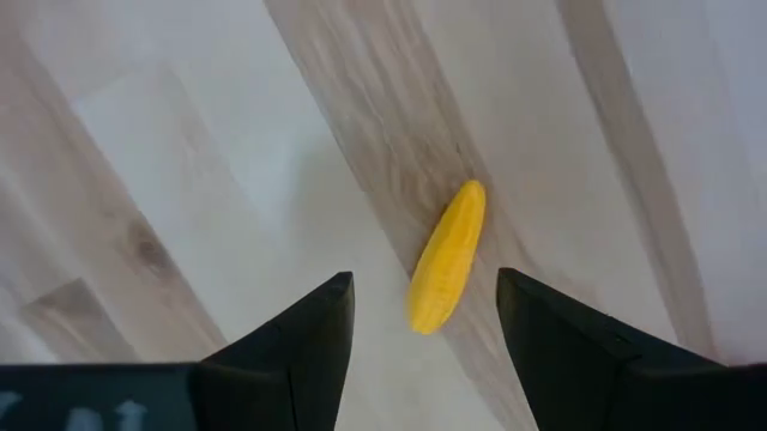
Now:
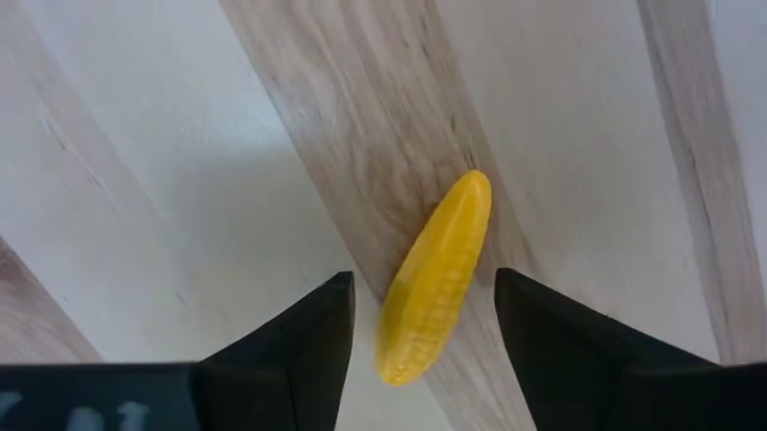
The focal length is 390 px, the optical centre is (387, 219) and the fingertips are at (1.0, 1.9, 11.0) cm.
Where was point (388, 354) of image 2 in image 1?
[416, 310]
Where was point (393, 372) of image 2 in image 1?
[420, 323]
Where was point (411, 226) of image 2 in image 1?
[430, 220]
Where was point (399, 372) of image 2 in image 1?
[424, 323]
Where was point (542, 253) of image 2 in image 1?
[528, 239]
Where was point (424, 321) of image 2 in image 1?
[441, 286]
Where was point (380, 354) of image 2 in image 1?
[410, 310]
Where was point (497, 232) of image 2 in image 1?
[492, 222]
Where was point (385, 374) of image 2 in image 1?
[414, 324]
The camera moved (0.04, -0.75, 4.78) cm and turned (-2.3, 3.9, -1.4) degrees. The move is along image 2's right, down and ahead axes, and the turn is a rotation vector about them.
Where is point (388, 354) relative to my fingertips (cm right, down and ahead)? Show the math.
In image 1: (416, 310)
Lens distortion: small
Corrected for the turn = (416, 310) rotated by (2.3, -3.9, 1.4) degrees = (387, 294)
Disparity in y = 294 − 354 = -60 px
Pixels from centre = 294 − 219 = 75 px
Depth = (focal length × move down − pixels from centre × move ahead) / disparity = (390 × (-0.75) − 75 × 4.78) / (-60) = (-292.5 − 358.5) / (-60) = -651 / (-60) = 10.8 cm
Right of the camera = (x − centre x) × depth / focal length = (388 − 387) × 10.8 / 390 = 0.0 cm
Down from the camera = (y − centre y) × depth / focal length = (354 − 219) × 10.8 / 390 = 3.7 cm
Offset = (right, down, depth) − fingertips = (0.0, 3.7, 10.8) − (1.0, 1.9, 11.0) = (-1.0, 1.8, -0.2) cm
Between the fingers? maybe
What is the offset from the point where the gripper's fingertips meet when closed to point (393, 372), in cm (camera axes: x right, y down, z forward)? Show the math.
In image 1: (420, 323)
Lens distortion: small
Corrected for the turn = (420, 323) rotated by (2.3, -3.9, 1.4) degrees = (391, 307)
Disparity in y = 307 − 372 = -65 px
Pixels from centre = 307 − 219 = 88 px
Depth = (focal length × move down − pixels from centre × move ahead) / disparity = (390 × (-0.75) − 88 × 4.78) / (-65) = (-292.5 − 420.64) / (-65) = -713.14 / (-65) = 11.0 cm
Right of the camera = (x − centre x) × depth / focal length = (393 − 387) × 11.0 / 390 = 0.2 cm
Down from the camera = (y − centre y) × depth / focal length = (372 − 219) × 11.0 / 390 = 4.3 cm
Offset = (right, down, depth) − fingertips = (0.2, 4.3, 11.0) − (1.0, 1.9, 11.0) = (-0.8, 2.4, 0.0) cm
Between the fingers? no
